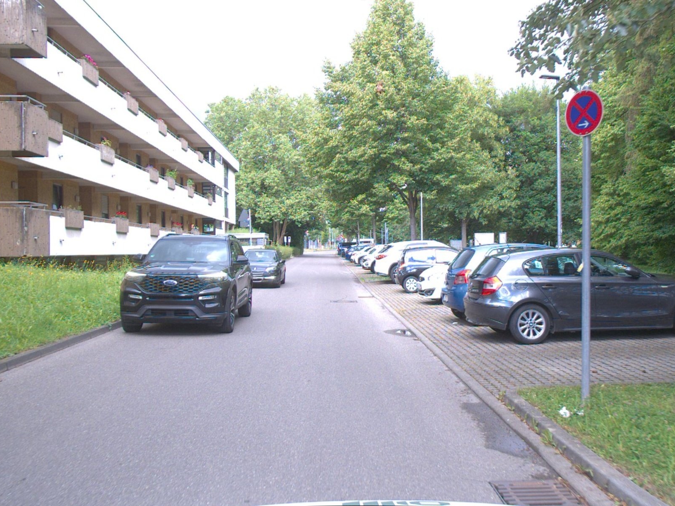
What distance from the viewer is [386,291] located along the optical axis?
2453 cm

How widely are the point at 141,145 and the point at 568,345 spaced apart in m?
31.1

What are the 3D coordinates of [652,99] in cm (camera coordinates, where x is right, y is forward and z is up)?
(1212, 2575, 564)

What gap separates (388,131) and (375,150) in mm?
967

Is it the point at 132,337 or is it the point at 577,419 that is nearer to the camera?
the point at 577,419

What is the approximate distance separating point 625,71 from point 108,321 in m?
10.2

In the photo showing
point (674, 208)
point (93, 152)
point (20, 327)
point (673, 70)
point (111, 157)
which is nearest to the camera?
point (673, 70)

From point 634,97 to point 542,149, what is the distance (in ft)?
115

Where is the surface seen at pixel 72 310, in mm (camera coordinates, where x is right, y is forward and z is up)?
(-4640, 12098, -953)

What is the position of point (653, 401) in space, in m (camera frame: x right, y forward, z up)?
(2.81, 5.96, -1.25)

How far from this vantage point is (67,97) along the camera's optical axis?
25.7 metres

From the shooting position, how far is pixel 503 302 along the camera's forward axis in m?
10.5

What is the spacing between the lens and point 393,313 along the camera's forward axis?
54.9 ft

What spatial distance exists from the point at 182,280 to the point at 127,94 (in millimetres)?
27293

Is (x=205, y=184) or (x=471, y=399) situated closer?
(x=471, y=399)

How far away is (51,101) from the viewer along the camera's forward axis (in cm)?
2568

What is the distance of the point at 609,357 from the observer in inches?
353

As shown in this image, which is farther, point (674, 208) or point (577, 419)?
point (674, 208)

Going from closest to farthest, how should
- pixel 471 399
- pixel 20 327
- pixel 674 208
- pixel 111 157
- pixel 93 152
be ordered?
pixel 471 399 → pixel 20 327 → pixel 674 208 → pixel 93 152 → pixel 111 157

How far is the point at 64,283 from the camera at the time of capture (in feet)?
53.9

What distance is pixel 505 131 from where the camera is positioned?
58790mm

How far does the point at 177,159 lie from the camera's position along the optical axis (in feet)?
138

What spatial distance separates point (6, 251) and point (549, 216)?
180ft
